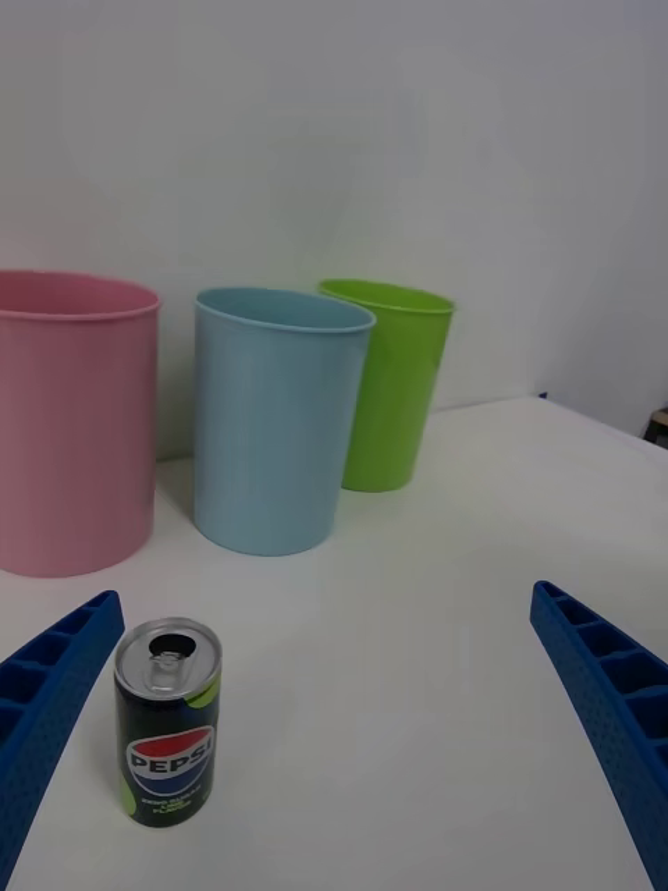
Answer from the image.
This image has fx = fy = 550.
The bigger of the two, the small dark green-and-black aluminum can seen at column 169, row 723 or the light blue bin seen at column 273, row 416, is the light blue bin.
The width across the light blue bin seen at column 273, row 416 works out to 14.2 centimetres.
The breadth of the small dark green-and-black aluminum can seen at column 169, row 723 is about 4.9 centimetres.
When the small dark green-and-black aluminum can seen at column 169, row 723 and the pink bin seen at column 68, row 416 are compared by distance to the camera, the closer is the small dark green-and-black aluminum can.
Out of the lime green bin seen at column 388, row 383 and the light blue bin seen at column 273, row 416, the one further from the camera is the lime green bin.
